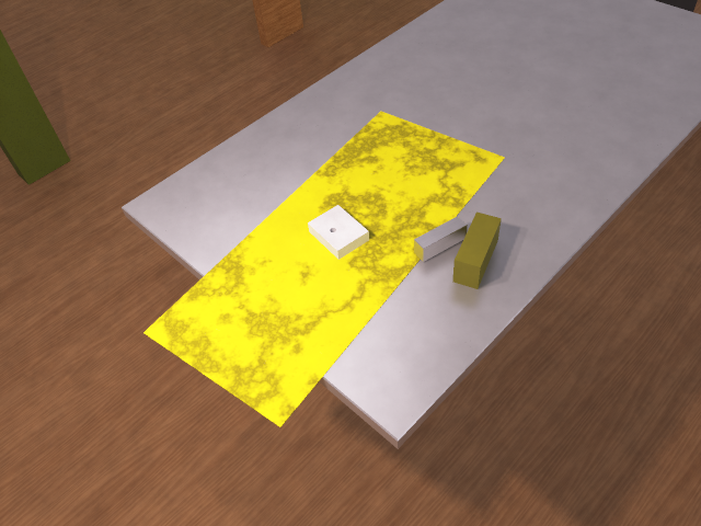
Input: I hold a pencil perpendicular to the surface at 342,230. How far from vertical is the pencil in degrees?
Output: 1
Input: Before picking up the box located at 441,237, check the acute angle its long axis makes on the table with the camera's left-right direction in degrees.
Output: 32
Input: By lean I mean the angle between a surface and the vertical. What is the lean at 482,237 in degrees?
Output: 90
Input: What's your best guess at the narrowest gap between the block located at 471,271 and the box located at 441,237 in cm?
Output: 0.9
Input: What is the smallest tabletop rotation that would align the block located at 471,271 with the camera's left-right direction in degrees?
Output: 65
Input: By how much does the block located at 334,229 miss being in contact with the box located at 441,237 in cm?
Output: 7.9
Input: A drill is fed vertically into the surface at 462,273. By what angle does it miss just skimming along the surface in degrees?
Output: 0
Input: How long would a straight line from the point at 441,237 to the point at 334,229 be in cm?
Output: 17.9
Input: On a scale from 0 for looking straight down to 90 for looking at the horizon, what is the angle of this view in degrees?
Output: 40
